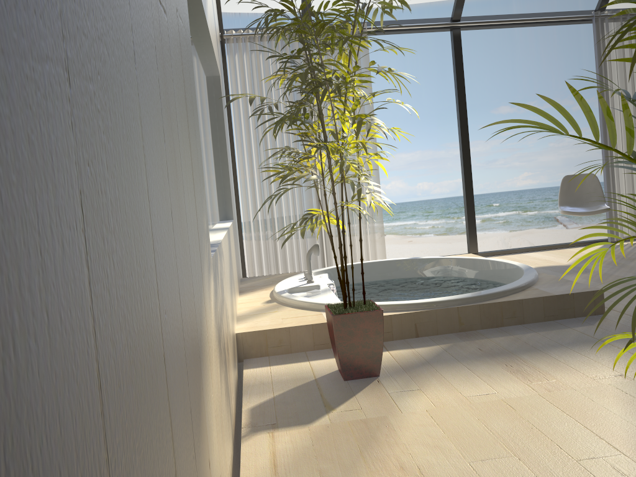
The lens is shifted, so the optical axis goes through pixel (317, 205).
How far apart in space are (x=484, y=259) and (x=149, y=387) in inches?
139

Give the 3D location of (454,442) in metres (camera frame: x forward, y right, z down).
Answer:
(1.56, 0.39, 0.67)

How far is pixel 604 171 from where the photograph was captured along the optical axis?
4.96 meters

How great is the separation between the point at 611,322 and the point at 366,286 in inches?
67.3

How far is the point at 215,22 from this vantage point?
3.69 m

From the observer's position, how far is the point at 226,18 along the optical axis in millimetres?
14411

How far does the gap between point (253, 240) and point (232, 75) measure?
4.50ft

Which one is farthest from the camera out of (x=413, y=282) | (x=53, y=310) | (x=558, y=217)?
(x=558, y=217)

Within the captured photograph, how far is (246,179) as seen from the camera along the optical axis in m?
4.54

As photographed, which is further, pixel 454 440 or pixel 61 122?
pixel 454 440

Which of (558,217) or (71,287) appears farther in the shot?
(558,217)

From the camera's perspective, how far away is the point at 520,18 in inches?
189

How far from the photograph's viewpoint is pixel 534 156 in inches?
586

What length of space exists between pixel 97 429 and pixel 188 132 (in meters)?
0.88

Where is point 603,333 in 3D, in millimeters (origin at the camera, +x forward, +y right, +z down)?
(2431, 1262, 567)

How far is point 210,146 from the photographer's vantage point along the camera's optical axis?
2684mm

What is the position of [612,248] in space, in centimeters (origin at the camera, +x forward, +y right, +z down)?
(146, 78, 11)

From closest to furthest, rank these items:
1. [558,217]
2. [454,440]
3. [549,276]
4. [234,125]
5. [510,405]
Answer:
[454,440]
[510,405]
[549,276]
[234,125]
[558,217]

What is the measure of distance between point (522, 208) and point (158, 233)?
50.6 ft

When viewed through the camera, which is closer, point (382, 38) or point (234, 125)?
point (234, 125)

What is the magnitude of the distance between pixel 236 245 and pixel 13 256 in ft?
11.6

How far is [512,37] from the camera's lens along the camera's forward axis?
1484cm

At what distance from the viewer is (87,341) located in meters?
0.37
